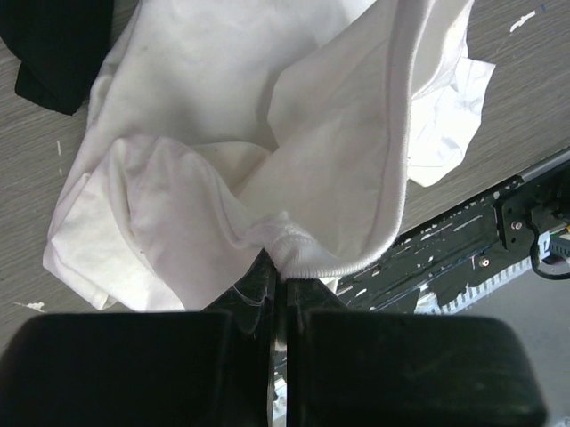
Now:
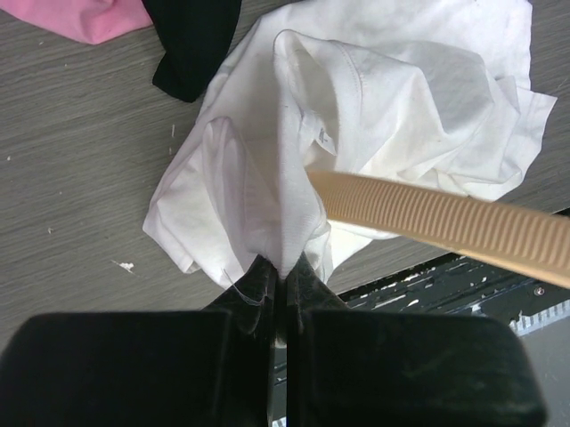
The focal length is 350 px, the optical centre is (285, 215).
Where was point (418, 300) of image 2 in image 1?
[366, 289]
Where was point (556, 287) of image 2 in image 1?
[500, 256]
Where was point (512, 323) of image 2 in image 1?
[459, 295]
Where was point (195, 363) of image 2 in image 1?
on the gripper
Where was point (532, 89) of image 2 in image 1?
[469, 56]
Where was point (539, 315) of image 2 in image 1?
[484, 284]
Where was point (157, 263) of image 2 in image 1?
[72, 297]
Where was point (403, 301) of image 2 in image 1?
[351, 292]
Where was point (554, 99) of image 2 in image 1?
[492, 66]
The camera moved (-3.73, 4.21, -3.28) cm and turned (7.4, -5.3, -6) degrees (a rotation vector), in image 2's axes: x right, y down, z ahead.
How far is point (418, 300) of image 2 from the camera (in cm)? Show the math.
In image 1: (366, 289)
Lens distortion: small
With the camera's turn undone = (366, 289) rotated by (-7.4, 5.3, 6) degrees = (394, 351)
Parallax in y = 351 - 300 = 51 px
Pixels from centre = 351 - 215 = 136 px
Depth = (focal length * move down - pixels from centre * move ahead) / parallax = (350 * 4.21 - 136 * (-3.28)) / 51 = (1473.5 - (-446.08)) / 51 = 1919.58 / 51 = 37.6 cm
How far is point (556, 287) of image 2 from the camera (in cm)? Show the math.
In image 1: (500, 256)
Lens distortion: small
With the camera's turn undone = (500, 256) rotated by (-7.4, 5.3, 6) degrees = (546, 334)
Parallax in y = 334 - 287 = 47 px
Pixels from centre = 334 - 215 = 119 px
Depth = (focal length * move down - pixels from centre * move ahead) / parallax = (350 * 4.21 - 119 * (-3.28)) / 47 = (1473.5 - (-390.32)) / 47 = 1863.82 / 47 = 39.7 cm
